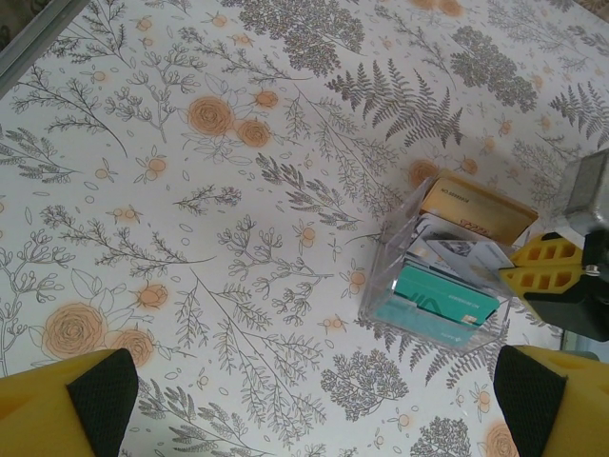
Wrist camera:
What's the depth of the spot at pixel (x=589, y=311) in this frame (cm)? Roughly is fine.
21 cm

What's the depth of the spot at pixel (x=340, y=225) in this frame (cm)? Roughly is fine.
33 cm

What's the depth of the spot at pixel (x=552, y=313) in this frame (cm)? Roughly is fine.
23 cm

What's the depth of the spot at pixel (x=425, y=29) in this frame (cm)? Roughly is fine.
43 cm

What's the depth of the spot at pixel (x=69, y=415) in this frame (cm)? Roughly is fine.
7 cm

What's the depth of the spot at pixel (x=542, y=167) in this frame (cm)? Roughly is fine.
42 cm

